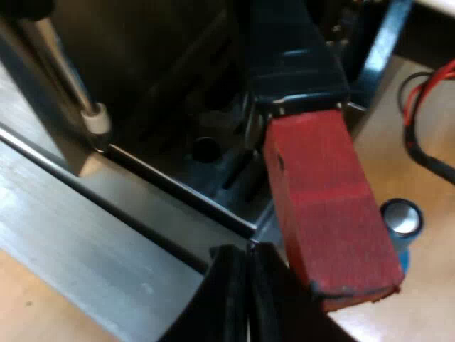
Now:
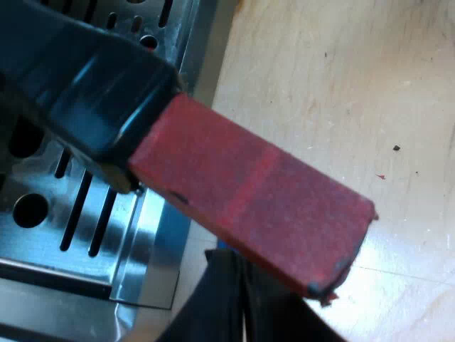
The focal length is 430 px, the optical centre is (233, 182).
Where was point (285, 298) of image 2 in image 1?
on the gripper
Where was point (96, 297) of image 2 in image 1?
[239, 234]
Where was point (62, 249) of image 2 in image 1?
[224, 187]
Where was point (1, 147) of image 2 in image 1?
[196, 97]
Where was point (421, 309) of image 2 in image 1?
out of view
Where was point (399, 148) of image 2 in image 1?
out of view
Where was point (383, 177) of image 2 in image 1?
out of view
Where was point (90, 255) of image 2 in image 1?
[244, 200]
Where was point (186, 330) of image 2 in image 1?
on the gripper
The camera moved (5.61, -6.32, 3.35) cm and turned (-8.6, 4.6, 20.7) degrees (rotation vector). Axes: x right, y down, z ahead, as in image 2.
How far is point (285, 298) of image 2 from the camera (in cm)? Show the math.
In image 1: it moves with the camera, so can't triangulate
Estimated depth ≈ 8.7 cm
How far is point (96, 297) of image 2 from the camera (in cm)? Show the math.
In image 1: (239, 234)
Lens distortion: small
Corrected for the turn = (239, 234) rotated by (8.6, -4.6, -20.7) degrees = (212, 171)
Disparity in y = 171 − 297 = -126 px
Pixels from centre = 171 − 182 = -11 px
Depth = (focal length × move down − pixels from centre × move ahead) / disparity = (430 × (-6.32) − (-11) × 3.35) / (-126) = (-2717.6 − (-36.85)) / (-126) = -2680.75 / (-126) = 21.3 cm
